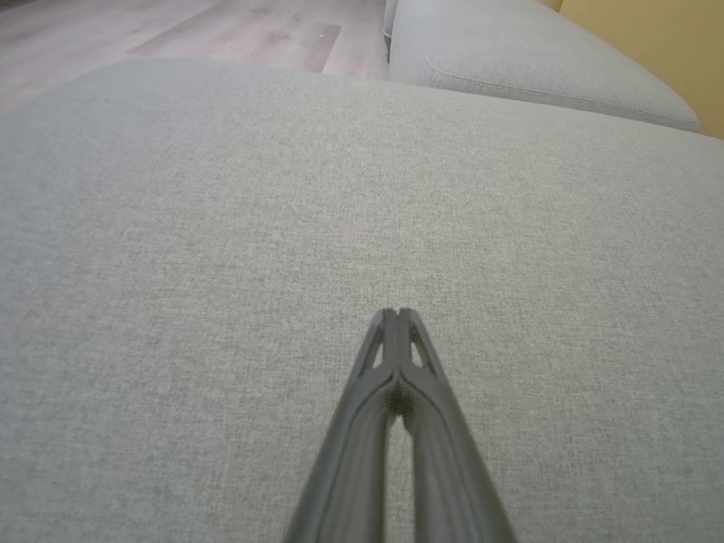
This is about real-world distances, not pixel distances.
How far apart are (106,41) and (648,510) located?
213.9 centimetres

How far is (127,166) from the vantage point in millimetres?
244

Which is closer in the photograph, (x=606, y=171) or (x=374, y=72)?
(x=606, y=171)

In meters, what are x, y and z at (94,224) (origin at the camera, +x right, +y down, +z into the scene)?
(-0.141, -0.025, 0.206)

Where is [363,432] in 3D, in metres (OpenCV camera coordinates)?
(0.000, 0.029, 0.065)

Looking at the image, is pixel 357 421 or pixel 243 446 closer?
pixel 357 421

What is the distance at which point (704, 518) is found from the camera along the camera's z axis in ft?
0.421

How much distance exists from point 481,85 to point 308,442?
0.633m

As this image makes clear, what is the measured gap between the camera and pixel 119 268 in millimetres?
186

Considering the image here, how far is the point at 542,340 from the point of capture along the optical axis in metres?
0.171

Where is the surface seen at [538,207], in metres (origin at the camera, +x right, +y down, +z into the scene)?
(0.118, -0.043, 0.238)

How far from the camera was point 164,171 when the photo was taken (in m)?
0.241

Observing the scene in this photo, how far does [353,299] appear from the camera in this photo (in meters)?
0.180

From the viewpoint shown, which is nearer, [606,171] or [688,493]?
[688,493]

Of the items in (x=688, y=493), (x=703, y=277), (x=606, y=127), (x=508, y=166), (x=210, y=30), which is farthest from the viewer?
(x=210, y=30)

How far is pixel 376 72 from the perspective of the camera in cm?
164.1

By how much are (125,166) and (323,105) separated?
0.162 metres

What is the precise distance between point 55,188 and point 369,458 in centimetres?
25.7

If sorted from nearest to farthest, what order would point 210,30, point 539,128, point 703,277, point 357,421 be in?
point 357,421 → point 703,277 → point 539,128 → point 210,30

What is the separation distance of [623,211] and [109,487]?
318 millimetres

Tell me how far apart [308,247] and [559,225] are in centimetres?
15.9

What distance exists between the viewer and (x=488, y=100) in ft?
1.267

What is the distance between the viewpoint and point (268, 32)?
1.905m
